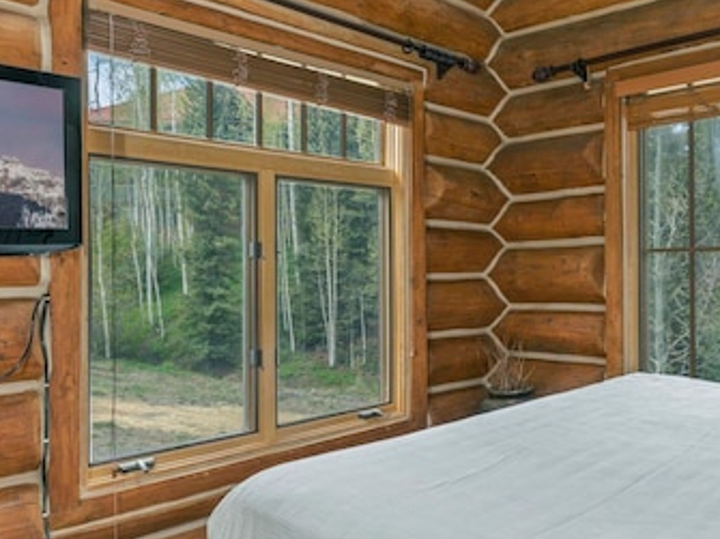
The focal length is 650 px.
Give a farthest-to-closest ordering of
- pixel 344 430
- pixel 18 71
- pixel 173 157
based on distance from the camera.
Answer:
pixel 344 430 → pixel 173 157 → pixel 18 71

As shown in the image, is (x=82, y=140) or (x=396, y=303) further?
(x=396, y=303)

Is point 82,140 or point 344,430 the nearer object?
point 82,140

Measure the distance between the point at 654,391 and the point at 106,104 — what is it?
91.2 inches

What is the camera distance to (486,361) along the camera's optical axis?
3873 mm

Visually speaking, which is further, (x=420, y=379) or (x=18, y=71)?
(x=420, y=379)

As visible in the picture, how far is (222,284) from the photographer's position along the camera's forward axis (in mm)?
2863

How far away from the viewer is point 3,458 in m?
2.24

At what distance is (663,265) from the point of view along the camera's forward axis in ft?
10.7

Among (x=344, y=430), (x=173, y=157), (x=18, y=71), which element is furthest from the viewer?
(x=344, y=430)

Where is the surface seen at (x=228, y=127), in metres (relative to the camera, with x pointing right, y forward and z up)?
(-0.53, 2.86, 0.60)

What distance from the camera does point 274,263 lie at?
299 cm

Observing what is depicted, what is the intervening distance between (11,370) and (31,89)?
2.88 feet

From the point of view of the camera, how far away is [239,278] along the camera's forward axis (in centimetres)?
292

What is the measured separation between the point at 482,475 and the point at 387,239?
2001 mm

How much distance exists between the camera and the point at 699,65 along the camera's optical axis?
2967 millimetres

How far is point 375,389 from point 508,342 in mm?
938

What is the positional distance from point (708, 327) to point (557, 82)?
162 centimetres

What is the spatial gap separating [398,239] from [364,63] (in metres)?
0.90

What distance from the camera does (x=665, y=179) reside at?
3.25 meters

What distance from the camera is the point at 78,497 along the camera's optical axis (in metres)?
2.37

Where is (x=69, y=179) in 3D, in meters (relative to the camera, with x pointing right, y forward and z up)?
(-0.92, 2.30, 0.30)

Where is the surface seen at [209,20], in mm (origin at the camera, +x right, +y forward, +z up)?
(-565, 2656, 975)
